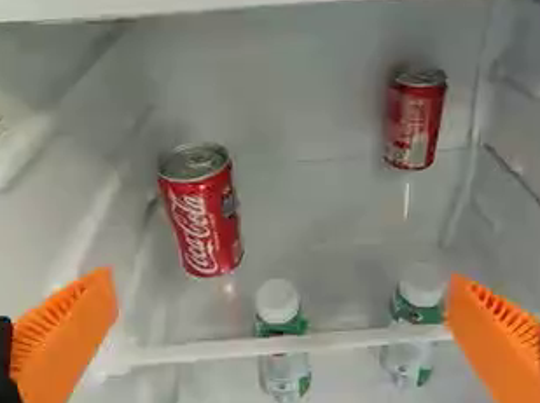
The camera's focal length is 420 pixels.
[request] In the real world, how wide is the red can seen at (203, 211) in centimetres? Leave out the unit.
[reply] 5.4
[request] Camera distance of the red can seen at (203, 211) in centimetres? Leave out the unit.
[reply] 31.1
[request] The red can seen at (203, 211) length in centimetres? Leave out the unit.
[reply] 11.0
